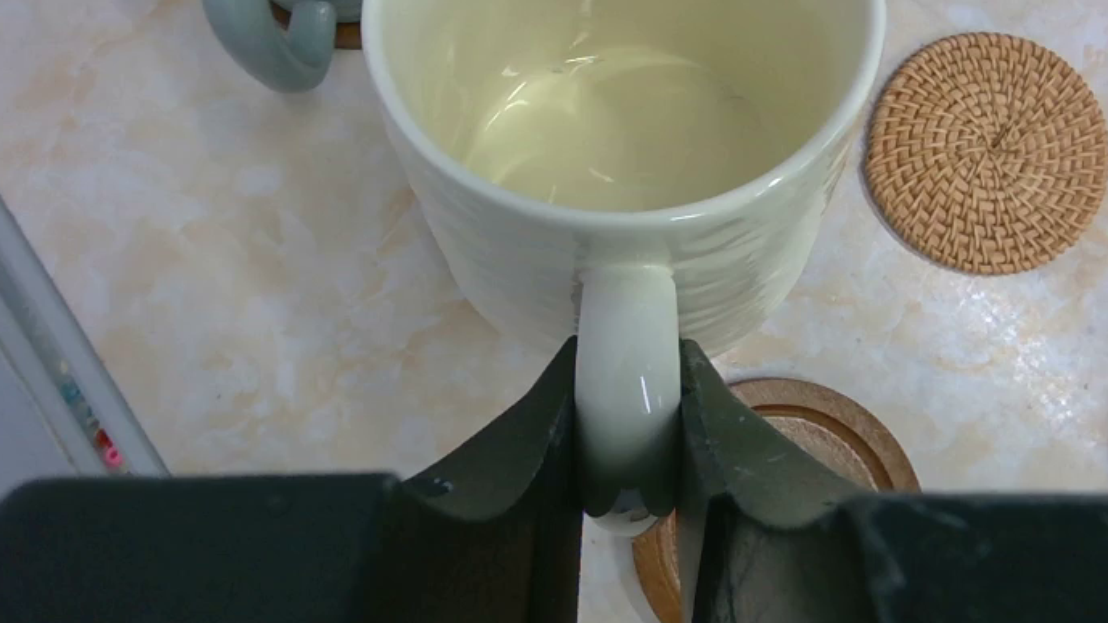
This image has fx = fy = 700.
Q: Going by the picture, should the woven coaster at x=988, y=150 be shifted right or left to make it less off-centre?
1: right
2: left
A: 2
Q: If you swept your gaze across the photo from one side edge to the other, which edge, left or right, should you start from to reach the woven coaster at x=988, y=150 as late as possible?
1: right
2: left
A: 2
